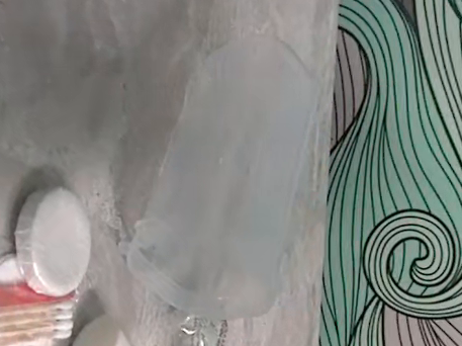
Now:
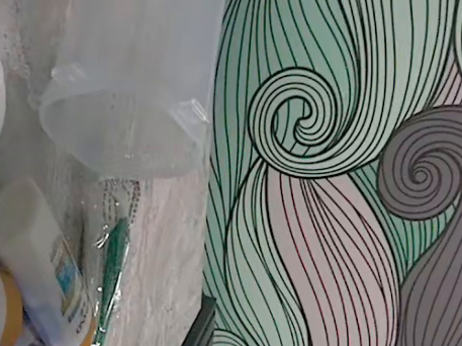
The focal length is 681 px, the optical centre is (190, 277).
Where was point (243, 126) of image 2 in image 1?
[357, 267]
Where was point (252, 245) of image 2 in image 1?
out of view
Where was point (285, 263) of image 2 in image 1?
out of view
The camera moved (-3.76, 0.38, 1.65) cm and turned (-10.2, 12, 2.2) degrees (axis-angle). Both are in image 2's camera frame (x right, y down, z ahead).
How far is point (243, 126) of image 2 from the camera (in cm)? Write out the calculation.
In image 1: (357, 267)
Lens distortion: small, but non-square pixels can throw off triangulation
Estimated depth ≈ 77.8 cm
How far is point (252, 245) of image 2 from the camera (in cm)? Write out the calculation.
In image 1: out of view, so can't triangulate
Estimated depth ≈ 83.5 cm
